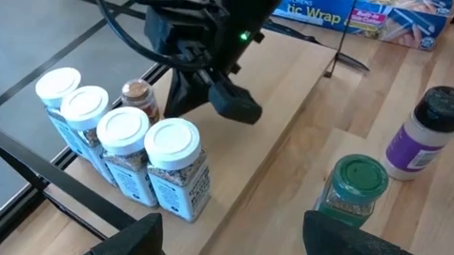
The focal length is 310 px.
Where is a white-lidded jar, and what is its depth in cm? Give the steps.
Location: (178, 173)
Opposite edges: (148, 174), (207, 166)
Size in pixels = √((207 - 148)² + (174 - 166)²) = 60 px
Actual size ≈ 5.1 cm
Depth = focal length × actual size / size in pixels = 310 × 5.1 / 60 = 26.4 cm
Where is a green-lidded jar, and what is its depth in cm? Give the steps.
Location: (357, 181)
Opposite edges: (329, 176), (375, 199)
Size in pixels = √((375 - 329)² + (199 - 176)²) = 51 px
Actual size ≈ 4.1 cm
Depth = focal length × actual size / size in pixels = 310 × 4.1 / 51 = 24.9 cm
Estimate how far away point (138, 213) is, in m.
0.330
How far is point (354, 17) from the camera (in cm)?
52.4
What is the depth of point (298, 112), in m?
0.406
